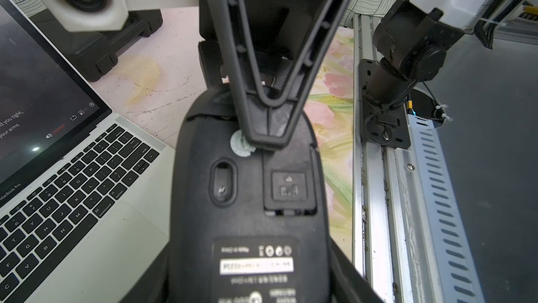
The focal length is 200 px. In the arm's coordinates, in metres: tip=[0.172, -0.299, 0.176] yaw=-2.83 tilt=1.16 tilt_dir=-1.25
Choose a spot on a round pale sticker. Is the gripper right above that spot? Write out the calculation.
Round pale sticker: pixel (240, 143)
Spot straight below the gripper: (249, 237)
Error right in the image ≈ -0.002 m
Error up in the image ≈ 0.021 m
Image right, in the arm's axes = (cos(yaw), sin(yaw)) = (cos(-2.83), sin(-2.83)) = (-0.952, -0.307)
Image up, in the arm's axes = (-sin(yaw), cos(yaw)) = (0.307, -0.952)
Move = error right × image right + error up × image up = -0.002 × (-0.952, -0.307) + 0.021 × (0.307, -0.952) = (0.008, -0.019) m
Goal = tip + move = (0.172, -0.299) + (0.008, -0.019) = (0.180, -0.318) m
Distance to move = √(0.008² + (-0.019)²) = 0.021 m
Lined up (within 0.02 m)? 0.021 ≥ 0.02, so no
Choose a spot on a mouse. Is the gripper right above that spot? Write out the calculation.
Mouse: pixel (244, 197)
Spot straight below the gripper: (249, 237)
Error right in the image ≈ -0.001 m
Error up in the image ≈ 0.003 m
Image right, in the arm's axes = (cos(yaw), sin(yaw)) = (cos(-2.83), sin(-2.83)) = (-0.952, -0.307)
Image up, in the arm's axes = (-sin(yaw), cos(yaw)) = (0.307, -0.952)
Move = error right × image right + error up × image up = -0.001 × (-0.952, -0.307) + 0.003 × (0.307, -0.952) = (0.002, -0.003) m
Goal = tip + move = (0.172, -0.299) + (0.002, -0.003) = (0.174, -0.302) m
Distance to move = √(0.002² + (-0.003)²) = 0.004 m
Lined up (within 0.02 m)? 0.004 < 0.02, so yes
